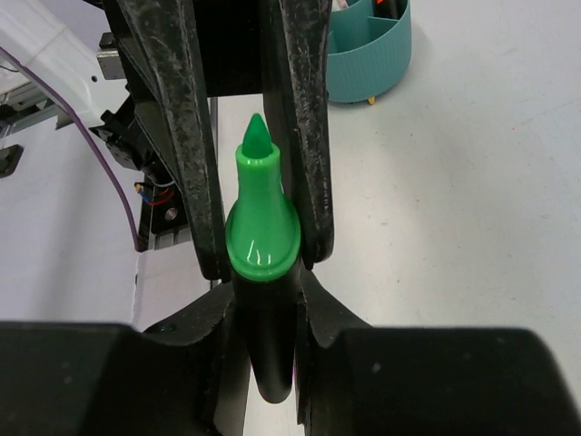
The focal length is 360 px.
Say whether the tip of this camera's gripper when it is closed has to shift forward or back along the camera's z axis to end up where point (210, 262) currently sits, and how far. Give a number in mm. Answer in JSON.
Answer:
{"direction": "back", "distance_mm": 72}

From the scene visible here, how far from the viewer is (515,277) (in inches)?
12.62

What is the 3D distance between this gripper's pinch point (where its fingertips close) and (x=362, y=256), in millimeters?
246

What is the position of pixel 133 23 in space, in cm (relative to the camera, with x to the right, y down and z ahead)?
(-3.2, -4.1, 7.2)

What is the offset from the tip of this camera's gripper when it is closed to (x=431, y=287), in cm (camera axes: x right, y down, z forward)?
(14.2, 4.5, 19.2)

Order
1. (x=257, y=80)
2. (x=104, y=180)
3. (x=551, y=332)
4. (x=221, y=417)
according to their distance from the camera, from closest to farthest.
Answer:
(x=221, y=417)
(x=257, y=80)
(x=551, y=332)
(x=104, y=180)

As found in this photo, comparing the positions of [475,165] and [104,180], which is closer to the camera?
[475,165]

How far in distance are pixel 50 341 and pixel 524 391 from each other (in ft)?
0.14

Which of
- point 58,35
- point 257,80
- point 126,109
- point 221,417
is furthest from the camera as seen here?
point 126,109

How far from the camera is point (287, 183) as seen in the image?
8.6cm

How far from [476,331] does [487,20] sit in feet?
1.94

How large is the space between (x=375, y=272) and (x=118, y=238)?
38.0 centimetres

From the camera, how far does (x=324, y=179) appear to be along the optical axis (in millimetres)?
78

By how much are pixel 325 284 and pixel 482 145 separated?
23.5 cm

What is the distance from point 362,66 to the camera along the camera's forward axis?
1.378ft

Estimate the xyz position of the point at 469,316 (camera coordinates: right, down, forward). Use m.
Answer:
(0.161, 0.084, 0.318)

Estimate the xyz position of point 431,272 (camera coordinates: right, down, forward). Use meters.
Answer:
(0.138, 0.048, 0.348)

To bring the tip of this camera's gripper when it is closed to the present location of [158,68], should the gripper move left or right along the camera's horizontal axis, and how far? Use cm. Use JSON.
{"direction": "left", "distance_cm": 2.1}

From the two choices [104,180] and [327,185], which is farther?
[104,180]

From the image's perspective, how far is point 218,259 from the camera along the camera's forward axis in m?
0.08

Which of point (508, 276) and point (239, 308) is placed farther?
point (508, 276)

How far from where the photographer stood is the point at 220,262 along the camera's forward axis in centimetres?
7.7

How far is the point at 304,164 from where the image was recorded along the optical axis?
0.08 m

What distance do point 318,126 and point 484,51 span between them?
49.9 centimetres

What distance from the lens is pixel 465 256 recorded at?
1.130 ft

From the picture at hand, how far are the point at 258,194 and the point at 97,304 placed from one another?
0.49m

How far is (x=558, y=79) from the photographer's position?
15.86 inches
